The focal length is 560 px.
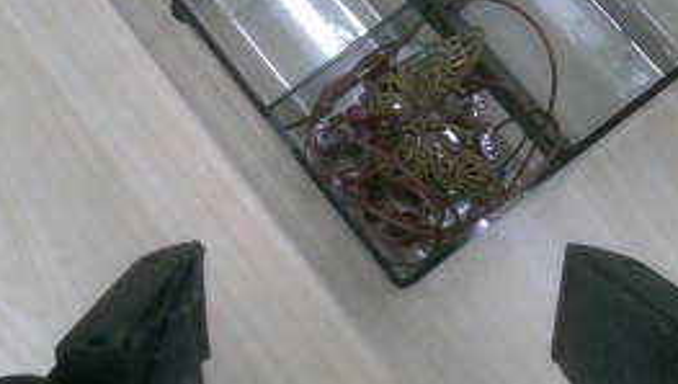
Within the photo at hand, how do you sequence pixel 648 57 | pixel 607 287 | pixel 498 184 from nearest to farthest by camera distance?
pixel 607 287
pixel 498 184
pixel 648 57

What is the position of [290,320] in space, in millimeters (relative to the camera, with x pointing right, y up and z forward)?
(-15, -40, 170)

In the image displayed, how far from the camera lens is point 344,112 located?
0.166 m

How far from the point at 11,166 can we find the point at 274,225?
3.61 inches

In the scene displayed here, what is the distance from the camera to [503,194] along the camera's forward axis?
0.159 m

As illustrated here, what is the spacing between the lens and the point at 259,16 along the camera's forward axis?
0.193 metres

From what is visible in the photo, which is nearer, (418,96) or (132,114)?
(418,96)

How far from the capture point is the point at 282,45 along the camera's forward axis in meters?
0.190

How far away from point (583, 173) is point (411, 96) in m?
0.061

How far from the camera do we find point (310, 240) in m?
0.175

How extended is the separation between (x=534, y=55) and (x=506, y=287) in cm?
7.6

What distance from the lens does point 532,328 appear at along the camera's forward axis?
0.167 meters

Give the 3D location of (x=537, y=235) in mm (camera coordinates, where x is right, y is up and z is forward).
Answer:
(61, -14, 173)

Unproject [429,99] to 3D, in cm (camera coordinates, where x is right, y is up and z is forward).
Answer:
(2.6, 2.6, 16.2)

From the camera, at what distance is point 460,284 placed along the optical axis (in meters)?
0.170

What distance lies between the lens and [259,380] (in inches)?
6.55

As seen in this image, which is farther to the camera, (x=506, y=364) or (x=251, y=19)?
(x=251, y=19)

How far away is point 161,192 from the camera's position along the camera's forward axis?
0.595ft

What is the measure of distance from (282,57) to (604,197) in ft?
0.367

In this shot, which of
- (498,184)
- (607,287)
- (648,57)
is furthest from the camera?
(648,57)

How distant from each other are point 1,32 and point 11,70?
0.015m

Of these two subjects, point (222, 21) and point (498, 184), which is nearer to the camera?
point (498, 184)
